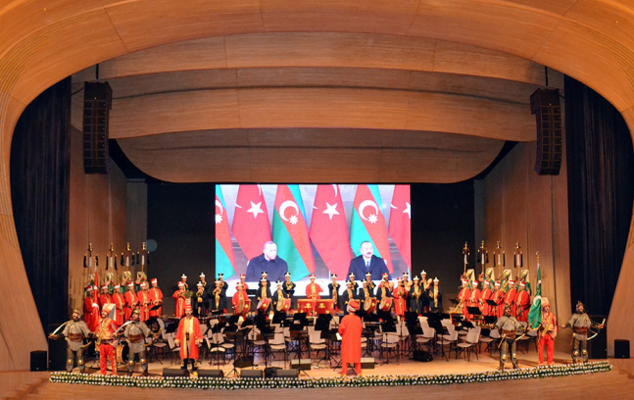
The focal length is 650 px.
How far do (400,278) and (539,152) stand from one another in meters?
5.69

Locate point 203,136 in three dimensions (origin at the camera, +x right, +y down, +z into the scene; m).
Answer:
(-3.57, -1.98, 20.47)

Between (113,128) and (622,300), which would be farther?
(113,128)

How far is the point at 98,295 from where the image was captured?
15.0 m

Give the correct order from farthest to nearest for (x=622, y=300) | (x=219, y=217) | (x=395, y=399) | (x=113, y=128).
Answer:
1. (x=219, y=217)
2. (x=113, y=128)
3. (x=622, y=300)
4. (x=395, y=399)

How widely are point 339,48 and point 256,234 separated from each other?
28.5 feet

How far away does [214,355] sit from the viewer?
48.5ft

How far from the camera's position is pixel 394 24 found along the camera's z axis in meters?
12.6

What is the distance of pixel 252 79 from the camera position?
54.7ft

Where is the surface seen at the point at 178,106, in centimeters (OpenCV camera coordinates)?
(-360, -244, 1702)

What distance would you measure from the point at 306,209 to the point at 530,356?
374 inches

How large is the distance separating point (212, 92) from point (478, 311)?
28.1 feet

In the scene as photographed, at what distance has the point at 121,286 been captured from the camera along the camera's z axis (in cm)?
1702

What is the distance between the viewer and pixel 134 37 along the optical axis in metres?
12.7

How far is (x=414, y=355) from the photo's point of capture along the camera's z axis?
46.4 ft

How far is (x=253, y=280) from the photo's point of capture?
21.1 metres

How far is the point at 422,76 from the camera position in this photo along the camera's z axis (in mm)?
16743

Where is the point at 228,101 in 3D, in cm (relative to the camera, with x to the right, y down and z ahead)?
(-229, -256, 1693)

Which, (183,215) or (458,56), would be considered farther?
(183,215)

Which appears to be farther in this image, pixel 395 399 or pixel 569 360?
pixel 569 360

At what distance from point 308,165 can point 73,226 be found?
8019 millimetres

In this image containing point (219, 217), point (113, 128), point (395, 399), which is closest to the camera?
point (395, 399)

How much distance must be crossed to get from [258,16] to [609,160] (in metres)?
8.34
